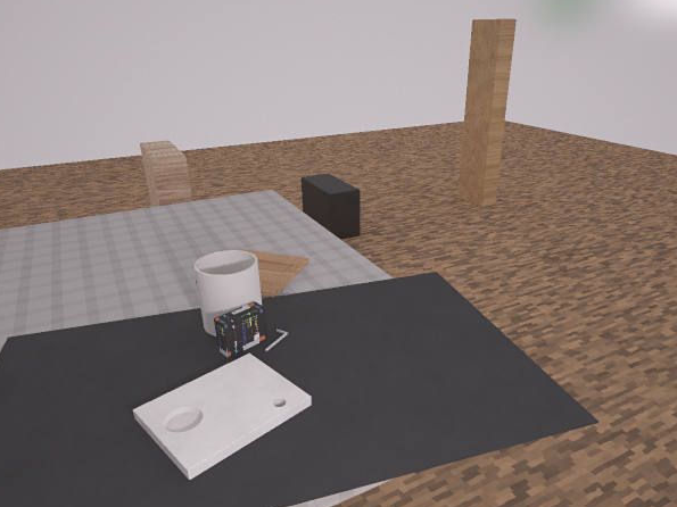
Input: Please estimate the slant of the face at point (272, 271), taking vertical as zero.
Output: 85°
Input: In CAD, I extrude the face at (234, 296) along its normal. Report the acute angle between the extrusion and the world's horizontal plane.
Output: 0°
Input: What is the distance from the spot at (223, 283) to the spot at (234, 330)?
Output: 2.6 inches
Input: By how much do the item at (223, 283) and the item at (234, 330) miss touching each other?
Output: 0.3 inches
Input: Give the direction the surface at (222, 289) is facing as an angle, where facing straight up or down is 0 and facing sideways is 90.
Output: 90°
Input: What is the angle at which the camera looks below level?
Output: 23°
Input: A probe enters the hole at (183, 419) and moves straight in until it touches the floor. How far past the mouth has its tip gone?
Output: 0.3 inches
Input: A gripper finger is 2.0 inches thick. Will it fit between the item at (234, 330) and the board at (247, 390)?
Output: nope
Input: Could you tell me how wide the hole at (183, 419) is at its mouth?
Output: 1.6 inches
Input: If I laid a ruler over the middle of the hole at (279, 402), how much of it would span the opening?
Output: 0.6 inches
